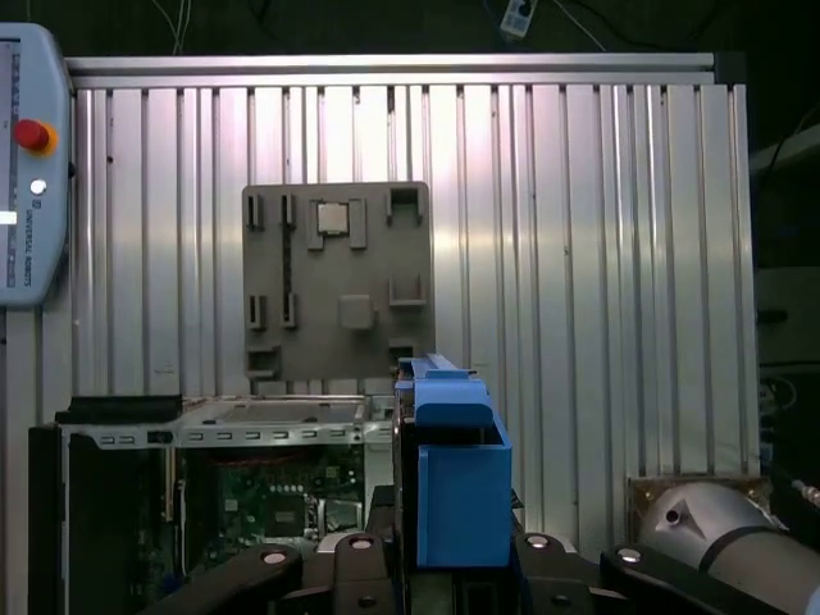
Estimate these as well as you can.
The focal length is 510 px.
What's the distance to the case at [192, 499] from the camera position? In centimetres, please. Not visible? Then just say none.
48.8 cm
Locate a grey parts tray with one point. Not visible? Then just say none.
[341, 281]
Camera distance of the green board? In centimetres, please. Not visible? Then just say none.
54.6 cm
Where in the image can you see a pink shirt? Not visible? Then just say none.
none
